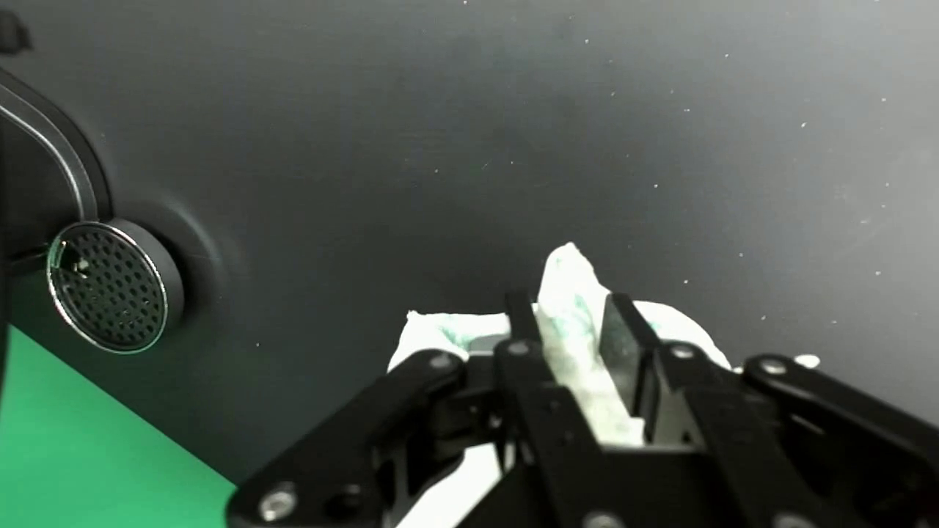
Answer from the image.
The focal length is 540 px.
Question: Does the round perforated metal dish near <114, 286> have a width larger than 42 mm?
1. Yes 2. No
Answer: 1

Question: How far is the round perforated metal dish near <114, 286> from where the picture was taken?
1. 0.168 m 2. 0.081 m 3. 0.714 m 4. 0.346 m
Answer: 4

